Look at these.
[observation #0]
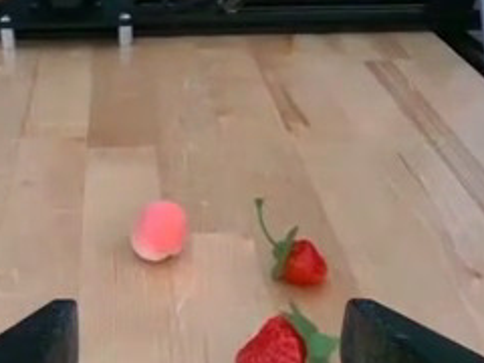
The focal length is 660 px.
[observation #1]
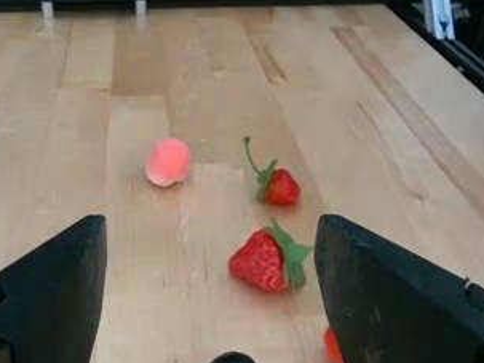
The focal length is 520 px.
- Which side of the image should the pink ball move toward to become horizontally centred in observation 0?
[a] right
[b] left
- a
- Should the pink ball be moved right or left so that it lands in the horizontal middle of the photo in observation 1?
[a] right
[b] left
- a
